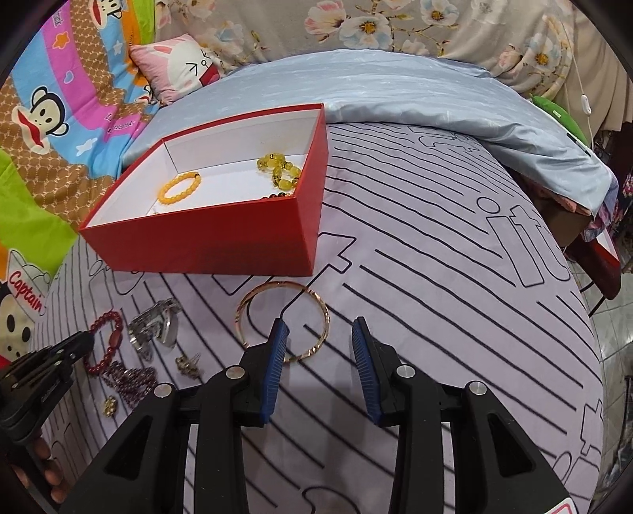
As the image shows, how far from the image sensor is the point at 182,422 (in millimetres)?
61

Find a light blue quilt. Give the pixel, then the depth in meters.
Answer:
(395,91), 0.360 meters

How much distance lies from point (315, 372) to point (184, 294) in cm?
11.9

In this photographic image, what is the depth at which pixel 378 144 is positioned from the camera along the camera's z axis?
0.275 m

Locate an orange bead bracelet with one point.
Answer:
[180,188]

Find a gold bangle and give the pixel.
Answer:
(276, 284)

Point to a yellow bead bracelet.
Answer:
(281, 168)

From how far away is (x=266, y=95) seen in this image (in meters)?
0.404

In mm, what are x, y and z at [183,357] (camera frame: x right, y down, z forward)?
(-93, 63, 143)

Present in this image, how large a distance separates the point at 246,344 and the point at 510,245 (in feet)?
0.722

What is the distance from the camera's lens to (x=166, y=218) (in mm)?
131

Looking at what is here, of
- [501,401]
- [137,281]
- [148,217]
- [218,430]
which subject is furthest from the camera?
[137,281]

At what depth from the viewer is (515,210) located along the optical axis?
18.5 centimetres

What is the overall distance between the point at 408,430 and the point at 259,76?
0.925m

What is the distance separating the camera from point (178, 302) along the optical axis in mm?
169

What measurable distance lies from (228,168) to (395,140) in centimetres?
22.0

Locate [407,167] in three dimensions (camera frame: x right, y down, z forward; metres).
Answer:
(0.097, -0.108, 0.239)

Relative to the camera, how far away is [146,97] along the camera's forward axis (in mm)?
517

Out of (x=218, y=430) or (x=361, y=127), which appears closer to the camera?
(x=218, y=430)

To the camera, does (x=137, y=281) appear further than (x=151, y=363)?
Yes

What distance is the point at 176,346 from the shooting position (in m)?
0.149
